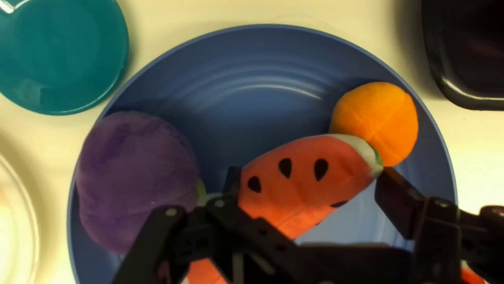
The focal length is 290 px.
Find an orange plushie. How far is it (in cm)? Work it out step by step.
Pixel: (378, 118)
Opposite edges: (342, 96), (416, 141)
Size in pixels = sqrt((416 - 342)^2 + (141 - 96)^2) = 87 px
True size: about 5.3 cm
Depth = focal length * true size / size in pixels = 290 * 5.3 / 87 = 17.7 cm
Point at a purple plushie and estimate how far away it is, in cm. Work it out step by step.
Pixel: (134, 169)
Opposite edges: (78, 211), (184, 138)
Size in pixels = sqrt((184 - 78)^2 + (211 - 138)^2) = 129 px
True size: about 6.9 cm
Depth = focal length * true size / size in pixels = 290 * 6.9 / 129 = 15.5 cm
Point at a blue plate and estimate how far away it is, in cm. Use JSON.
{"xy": [244, 55], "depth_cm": 20.1}
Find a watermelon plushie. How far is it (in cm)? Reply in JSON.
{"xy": [306, 177], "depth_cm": 15.0}
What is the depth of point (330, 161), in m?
0.151
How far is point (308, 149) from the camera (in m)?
0.157
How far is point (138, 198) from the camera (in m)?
0.152
